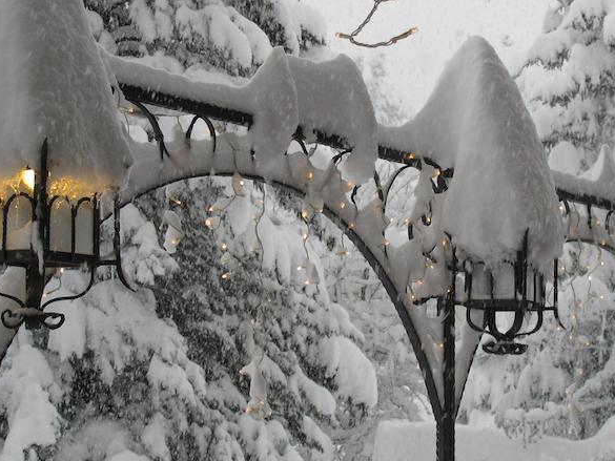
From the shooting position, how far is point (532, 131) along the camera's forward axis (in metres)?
4.03

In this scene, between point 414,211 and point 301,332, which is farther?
point 301,332

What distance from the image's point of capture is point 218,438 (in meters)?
8.22

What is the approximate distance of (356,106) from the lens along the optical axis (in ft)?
12.6

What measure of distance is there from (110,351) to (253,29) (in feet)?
8.74

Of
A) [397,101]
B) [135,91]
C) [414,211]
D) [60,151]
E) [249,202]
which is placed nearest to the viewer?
[60,151]

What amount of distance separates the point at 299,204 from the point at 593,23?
6.01 m

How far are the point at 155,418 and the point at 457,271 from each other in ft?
14.3

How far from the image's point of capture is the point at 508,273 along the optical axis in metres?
3.83

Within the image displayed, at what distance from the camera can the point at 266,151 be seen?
361 centimetres

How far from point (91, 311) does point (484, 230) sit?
4.52 m

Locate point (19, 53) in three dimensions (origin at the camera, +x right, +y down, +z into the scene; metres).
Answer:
(-0.65, -0.40, 2.50)

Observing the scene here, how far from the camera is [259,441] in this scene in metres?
8.37

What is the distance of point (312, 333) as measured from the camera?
9.26m

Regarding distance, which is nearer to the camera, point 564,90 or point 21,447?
point 21,447

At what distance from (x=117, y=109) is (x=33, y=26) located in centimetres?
28

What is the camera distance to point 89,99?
2551mm

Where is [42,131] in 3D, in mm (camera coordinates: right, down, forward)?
(-584, -219, 2432)

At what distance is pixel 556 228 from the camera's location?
385 cm

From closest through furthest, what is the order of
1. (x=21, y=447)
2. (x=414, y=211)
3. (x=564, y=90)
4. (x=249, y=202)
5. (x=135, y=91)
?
(x=135, y=91)
(x=414, y=211)
(x=21, y=447)
(x=249, y=202)
(x=564, y=90)

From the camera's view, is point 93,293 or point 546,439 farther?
point 546,439

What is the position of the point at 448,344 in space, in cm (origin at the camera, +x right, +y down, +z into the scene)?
(55, 45, 422)

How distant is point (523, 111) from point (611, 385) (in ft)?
29.7
